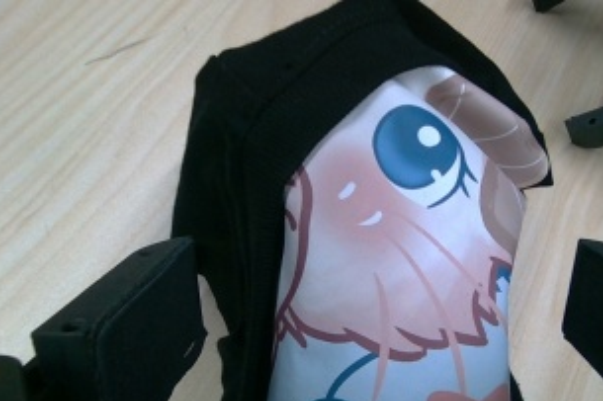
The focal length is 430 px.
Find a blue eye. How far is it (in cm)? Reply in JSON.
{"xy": [420, 157], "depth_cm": 9.6}
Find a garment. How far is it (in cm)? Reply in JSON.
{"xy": [279, 87], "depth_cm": 9.8}
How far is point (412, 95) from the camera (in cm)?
10.0
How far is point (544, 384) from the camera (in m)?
0.17
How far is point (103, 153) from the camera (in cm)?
18.0
